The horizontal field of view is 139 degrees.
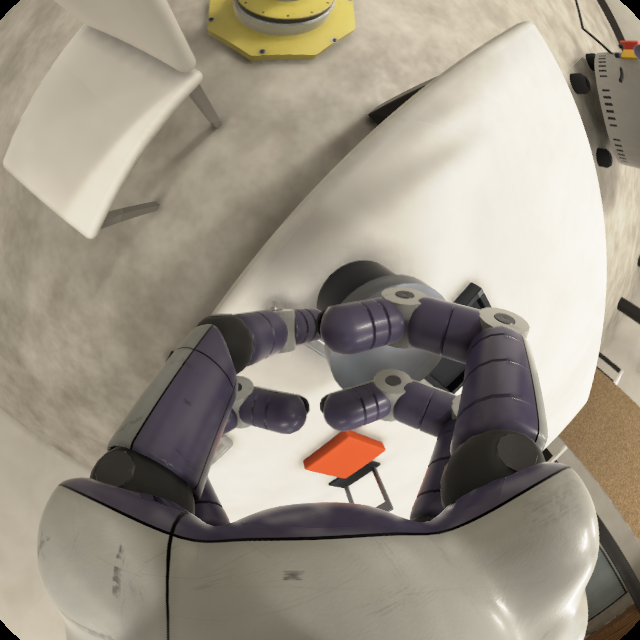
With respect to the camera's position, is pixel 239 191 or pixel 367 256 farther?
pixel 239 191

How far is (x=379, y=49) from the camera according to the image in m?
0.656

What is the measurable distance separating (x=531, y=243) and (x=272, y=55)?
1004 mm

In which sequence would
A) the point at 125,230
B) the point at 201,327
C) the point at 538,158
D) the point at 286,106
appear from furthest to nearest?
the point at 125,230
the point at 286,106
the point at 538,158
the point at 201,327

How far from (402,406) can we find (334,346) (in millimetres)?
65

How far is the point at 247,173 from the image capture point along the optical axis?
84.1cm

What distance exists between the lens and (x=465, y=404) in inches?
2.86

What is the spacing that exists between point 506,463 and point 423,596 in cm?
3.7

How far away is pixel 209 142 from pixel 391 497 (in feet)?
4.507

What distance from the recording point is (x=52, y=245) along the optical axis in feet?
2.341

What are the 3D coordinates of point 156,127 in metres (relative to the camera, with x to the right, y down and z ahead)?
(-0.327, -0.385, 0.357)

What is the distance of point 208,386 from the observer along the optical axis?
79 mm

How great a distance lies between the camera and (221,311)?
11.74 inches

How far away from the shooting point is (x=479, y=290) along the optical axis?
333 mm

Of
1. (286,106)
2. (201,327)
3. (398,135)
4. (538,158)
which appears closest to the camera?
(201,327)

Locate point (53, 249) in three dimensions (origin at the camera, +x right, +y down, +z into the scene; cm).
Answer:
(-119.7, -31.7, 72.3)

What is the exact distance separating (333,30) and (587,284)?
1218 millimetres

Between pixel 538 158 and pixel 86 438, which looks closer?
pixel 538 158

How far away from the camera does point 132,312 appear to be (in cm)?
97.2

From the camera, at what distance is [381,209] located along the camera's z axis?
0.905ft

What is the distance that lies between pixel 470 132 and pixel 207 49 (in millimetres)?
1024

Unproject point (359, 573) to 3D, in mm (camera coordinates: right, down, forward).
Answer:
(5, 33, 23)

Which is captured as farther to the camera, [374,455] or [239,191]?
[239,191]
